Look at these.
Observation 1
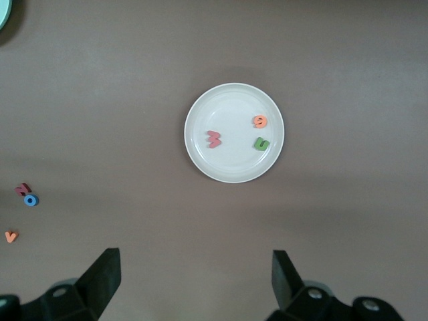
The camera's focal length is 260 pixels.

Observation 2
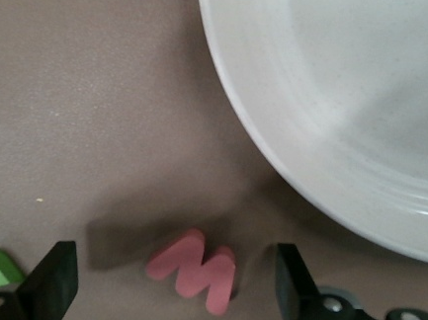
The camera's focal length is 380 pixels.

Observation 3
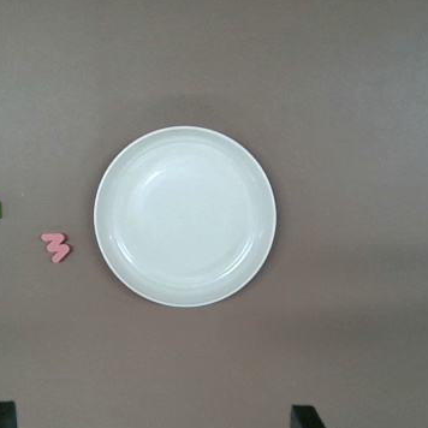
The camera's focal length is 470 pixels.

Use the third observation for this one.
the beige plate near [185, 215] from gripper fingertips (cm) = 37.5
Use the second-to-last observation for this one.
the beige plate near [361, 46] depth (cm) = 13.4
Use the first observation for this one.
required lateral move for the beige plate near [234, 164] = right
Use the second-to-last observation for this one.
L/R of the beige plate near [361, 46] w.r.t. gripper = right
